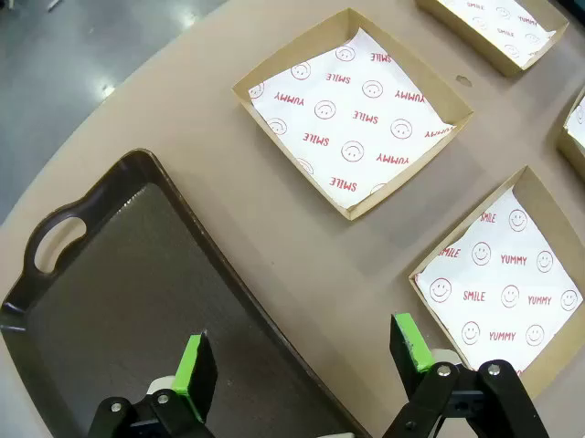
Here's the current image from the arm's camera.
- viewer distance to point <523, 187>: 22.4 centimetres.
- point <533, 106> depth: 23.8 centimetres.
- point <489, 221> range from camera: 23.1 centimetres.
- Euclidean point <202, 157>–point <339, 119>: 12.0 centimetres.
